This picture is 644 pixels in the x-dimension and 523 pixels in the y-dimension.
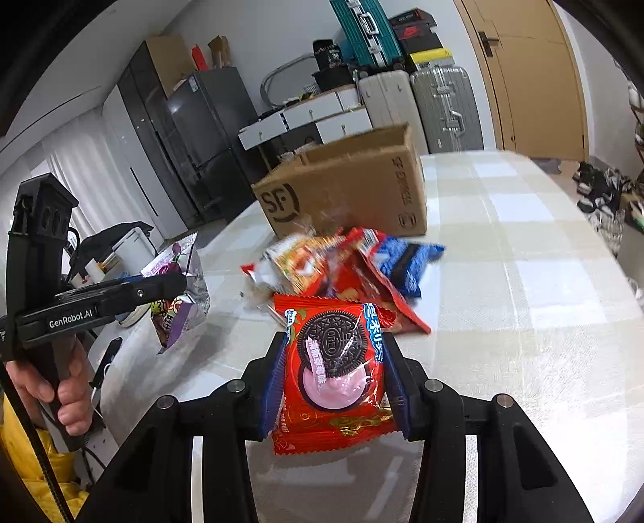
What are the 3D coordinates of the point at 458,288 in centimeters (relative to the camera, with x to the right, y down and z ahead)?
(11.1, 0.9, 20.0)

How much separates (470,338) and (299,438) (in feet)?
0.458

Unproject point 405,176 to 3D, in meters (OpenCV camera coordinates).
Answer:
(0.075, -0.106, 0.234)

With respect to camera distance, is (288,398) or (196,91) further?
(196,91)

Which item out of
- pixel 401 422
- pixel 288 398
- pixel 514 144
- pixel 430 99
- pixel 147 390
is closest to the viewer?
pixel 401 422

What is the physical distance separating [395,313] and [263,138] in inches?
79.40

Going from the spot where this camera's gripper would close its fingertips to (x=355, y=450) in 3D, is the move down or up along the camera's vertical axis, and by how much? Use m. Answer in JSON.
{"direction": "down", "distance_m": 0.072}

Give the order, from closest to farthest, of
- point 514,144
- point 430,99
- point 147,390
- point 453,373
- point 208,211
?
1. point 453,373
2. point 147,390
3. point 430,99
4. point 514,144
5. point 208,211

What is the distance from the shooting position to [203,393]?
203 millimetres

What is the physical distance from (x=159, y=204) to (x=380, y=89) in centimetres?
319.7

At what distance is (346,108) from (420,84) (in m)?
0.541

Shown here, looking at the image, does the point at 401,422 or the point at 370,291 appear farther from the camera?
the point at 370,291

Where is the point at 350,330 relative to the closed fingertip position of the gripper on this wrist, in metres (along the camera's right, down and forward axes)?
(0.006, -0.014, -0.024)

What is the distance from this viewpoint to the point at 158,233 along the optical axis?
3.129 metres

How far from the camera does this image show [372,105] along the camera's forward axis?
1318 millimetres

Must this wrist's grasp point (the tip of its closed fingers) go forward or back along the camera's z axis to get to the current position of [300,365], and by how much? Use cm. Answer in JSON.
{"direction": "back", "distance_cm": 3.2}

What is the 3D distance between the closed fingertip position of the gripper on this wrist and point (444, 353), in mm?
86

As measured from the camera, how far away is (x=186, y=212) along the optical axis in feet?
8.994

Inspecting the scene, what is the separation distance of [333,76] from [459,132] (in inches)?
36.95

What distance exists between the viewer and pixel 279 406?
3.32 inches

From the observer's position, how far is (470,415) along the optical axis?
0.062 m

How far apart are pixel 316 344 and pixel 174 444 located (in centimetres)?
6.9

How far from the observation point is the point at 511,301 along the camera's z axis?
0.168 metres

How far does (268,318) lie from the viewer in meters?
0.265

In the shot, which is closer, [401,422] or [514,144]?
[401,422]

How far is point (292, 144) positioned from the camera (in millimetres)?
1807

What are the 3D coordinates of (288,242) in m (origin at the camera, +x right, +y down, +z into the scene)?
(-0.041, -0.032, 0.218)
